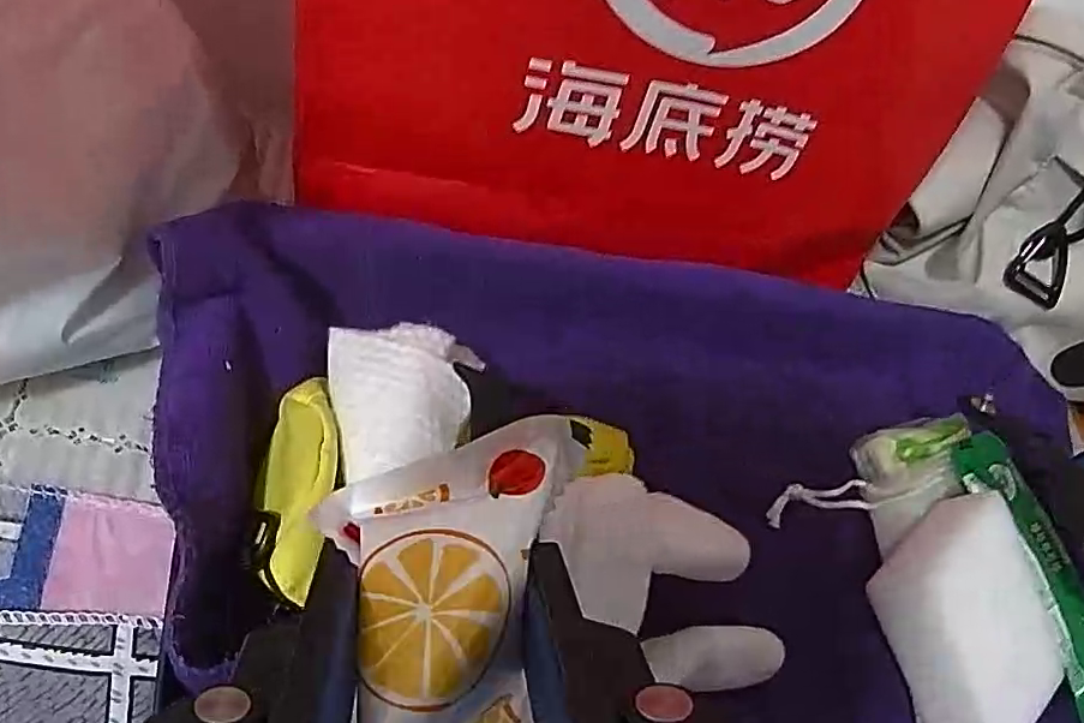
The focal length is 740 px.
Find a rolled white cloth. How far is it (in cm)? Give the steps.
Location: (397, 404)
Edges: (333, 408), (466, 384)
Span in pixels = sqrt((466 - 333)^2 + (408 - 384)^2) = 135 px
Actual span ≈ 3.5 cm
Depth = focal length * actual span / span in pixels = 740 * 3.5 / 135 = 19.2 cm
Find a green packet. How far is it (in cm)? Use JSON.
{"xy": [1052, 560], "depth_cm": 20.3}
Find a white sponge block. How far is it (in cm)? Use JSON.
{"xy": [962, 644], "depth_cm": 16.6}
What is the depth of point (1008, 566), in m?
0.171
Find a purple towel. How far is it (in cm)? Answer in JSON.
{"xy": [704, 386], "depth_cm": 25.5}
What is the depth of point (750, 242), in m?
0.244
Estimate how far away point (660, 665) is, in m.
0.179
